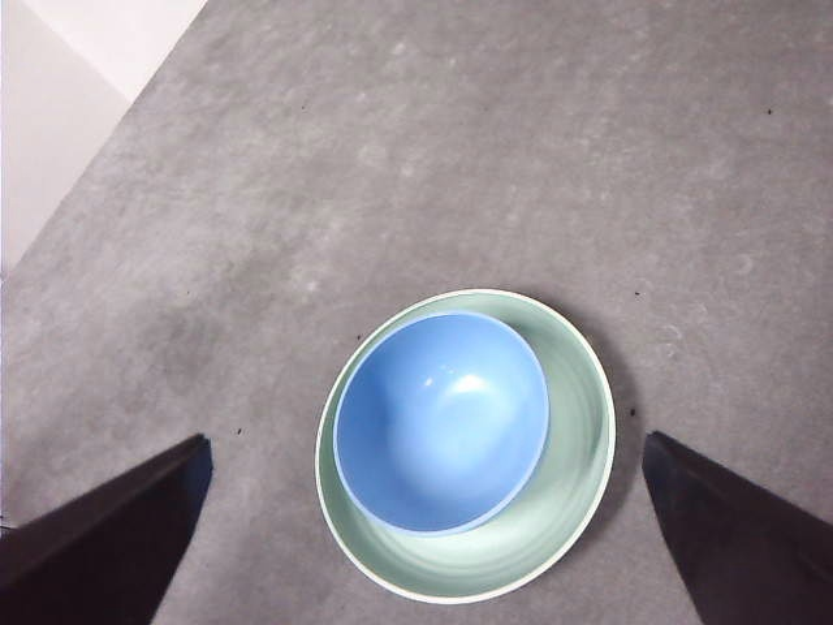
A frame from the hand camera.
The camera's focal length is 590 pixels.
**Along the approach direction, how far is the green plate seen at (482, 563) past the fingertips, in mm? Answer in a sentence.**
Ignoring sideways offset, the green plate is ahead of the fingertips along the approach axis by 165 mm.

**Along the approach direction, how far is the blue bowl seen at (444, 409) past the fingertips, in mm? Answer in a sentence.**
Ignoring sideways offset, the blue bowl is ahead of the fingertips along the approach axis by 247 mm.

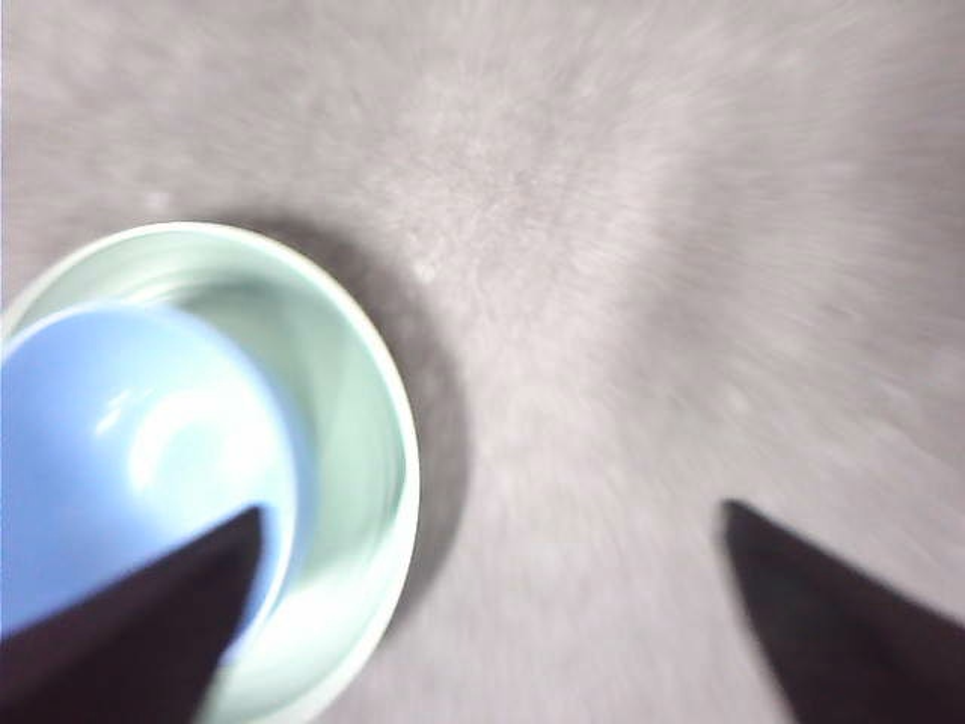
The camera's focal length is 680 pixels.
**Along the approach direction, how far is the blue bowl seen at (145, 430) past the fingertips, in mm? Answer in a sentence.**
Ignoring sideways offset, the blue bowl is ahead of the fingertips along the approach axis by 135 mm.

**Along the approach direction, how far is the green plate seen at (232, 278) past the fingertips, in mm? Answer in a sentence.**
Ignoring sideways offset, the green plate is ahead of the fingertips along the approach axis by 167 mm.

